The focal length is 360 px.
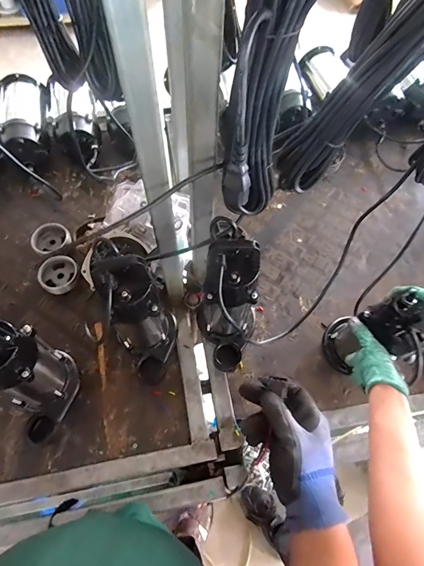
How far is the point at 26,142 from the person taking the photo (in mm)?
921

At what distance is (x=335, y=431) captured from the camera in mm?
720

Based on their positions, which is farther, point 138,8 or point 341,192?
point 341,192

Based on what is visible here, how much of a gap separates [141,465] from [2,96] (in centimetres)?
99.6

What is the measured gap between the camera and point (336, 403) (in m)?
0.737

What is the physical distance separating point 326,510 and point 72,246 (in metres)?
0.746

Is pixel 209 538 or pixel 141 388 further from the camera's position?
pixel 209 538

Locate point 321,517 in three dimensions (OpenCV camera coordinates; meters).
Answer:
(0.113, 0.243, 0.371)

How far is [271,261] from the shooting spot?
0.887 meters

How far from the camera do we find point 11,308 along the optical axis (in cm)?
81.4

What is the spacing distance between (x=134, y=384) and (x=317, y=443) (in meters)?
0.436

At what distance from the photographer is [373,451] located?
1.499 feet

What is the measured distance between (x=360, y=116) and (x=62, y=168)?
32.72 inches

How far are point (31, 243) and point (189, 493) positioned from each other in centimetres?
66.1

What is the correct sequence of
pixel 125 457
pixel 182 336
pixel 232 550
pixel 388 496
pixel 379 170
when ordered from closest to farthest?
pixel 388 496 < pixel 125 457 < pixel 182 336 < pixel 379 170 < pixel 232 550

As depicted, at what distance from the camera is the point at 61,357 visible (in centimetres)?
68.7

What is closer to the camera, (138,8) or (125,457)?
(138,8)

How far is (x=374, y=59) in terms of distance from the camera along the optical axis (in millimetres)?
365

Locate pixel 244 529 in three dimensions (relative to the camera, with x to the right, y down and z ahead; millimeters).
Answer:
(117, 880, 1274)

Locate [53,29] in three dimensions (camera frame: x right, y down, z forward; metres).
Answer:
(-0.252, -0.402, 0.567)

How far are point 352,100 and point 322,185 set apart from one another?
640mm

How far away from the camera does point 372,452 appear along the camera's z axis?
17.99 inches

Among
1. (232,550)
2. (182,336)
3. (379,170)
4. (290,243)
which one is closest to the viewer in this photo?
(182,336)
